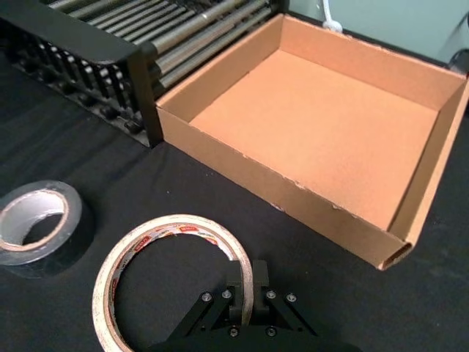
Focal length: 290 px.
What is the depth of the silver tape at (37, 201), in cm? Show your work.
True span: about 6.3 cm
Opposite edges: (46, 180), (46, 276)
Span in the image = 276 - 180 = 96 px
Distance from the camera = focal length * true span / span in the image = 290 * 6.3 / 96 = 19.0 cm
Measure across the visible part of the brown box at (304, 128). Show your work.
True span: about 20.1 cm
Opposite edges: (182, 82), (439, 179)
Span in the image = sqrt((439 - 182)^2 + (179 - 82)^2) = 275 px
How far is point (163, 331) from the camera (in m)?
0.16
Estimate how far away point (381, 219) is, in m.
0.21
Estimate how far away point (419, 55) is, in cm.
35.1
